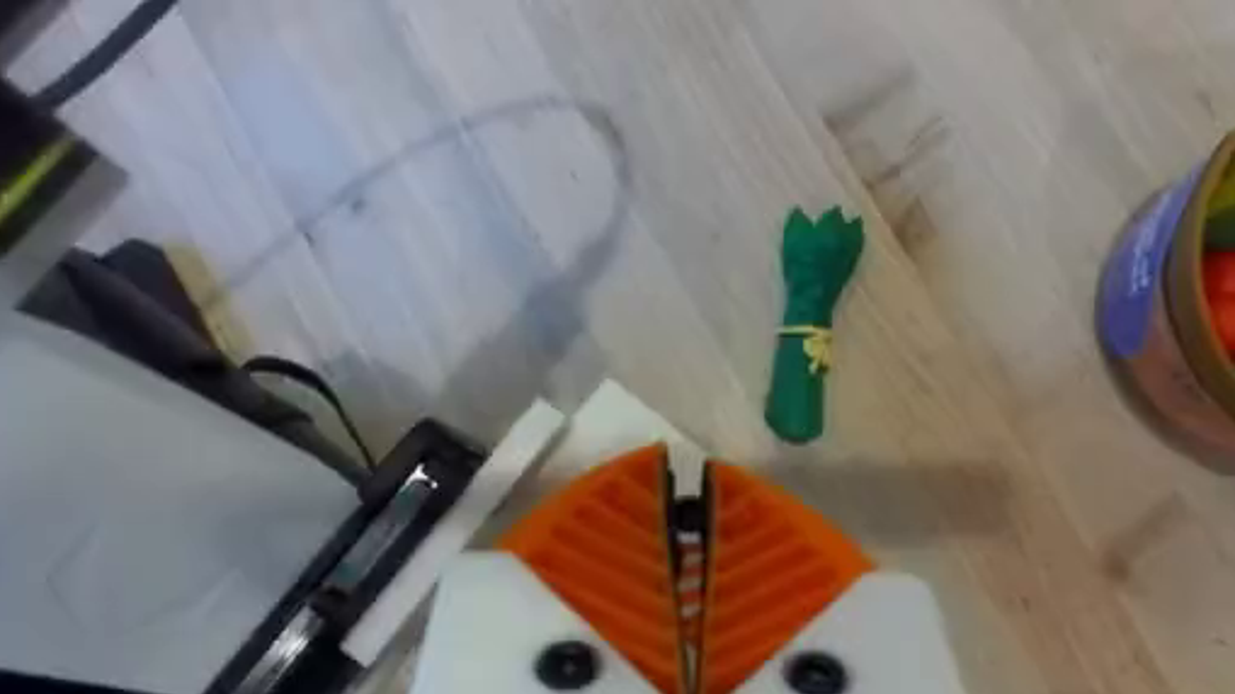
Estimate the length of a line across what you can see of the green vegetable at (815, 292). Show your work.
Physical span ≈ 9.7 cm
Edges: (799, 441), (825, 210)
Apparent span = √((825 - 799)² + (441 - 210)²) = 232 px
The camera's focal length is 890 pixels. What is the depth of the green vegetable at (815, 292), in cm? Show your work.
Depth = focal length · physical span / apparent span = 890 · 9.7 / 232 = 37.2 cm
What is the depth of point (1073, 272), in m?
0.389
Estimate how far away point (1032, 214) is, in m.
0.391
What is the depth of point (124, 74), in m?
0.412
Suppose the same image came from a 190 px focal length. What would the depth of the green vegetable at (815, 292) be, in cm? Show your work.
Depth = focal length · physical span / apparent span = 190 · 9.7 / 232 = 7.9 cm
